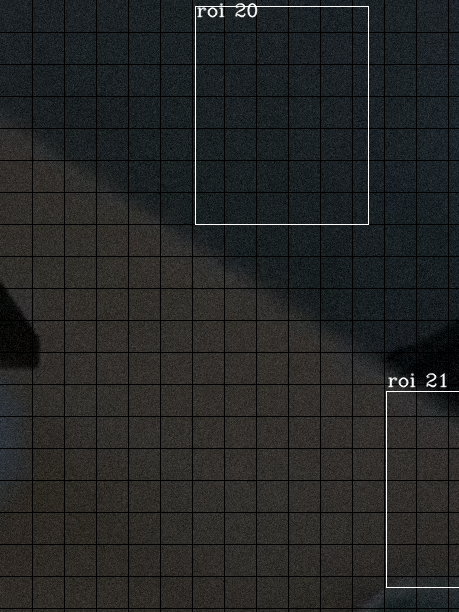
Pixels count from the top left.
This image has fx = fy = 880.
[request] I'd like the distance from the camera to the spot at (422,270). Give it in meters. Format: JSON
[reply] {"value_m": 1.136}
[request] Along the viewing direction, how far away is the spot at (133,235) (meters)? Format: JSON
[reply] {"value_m": 0.208}
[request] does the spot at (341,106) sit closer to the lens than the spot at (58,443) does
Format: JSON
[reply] {"value": false}
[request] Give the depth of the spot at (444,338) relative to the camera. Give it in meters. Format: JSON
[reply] {"value_m": 0.965}
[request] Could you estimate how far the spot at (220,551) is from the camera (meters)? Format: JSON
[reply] {"value_m": 0.190}
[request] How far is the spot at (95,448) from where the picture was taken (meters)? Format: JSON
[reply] {"value_m": 0.191}
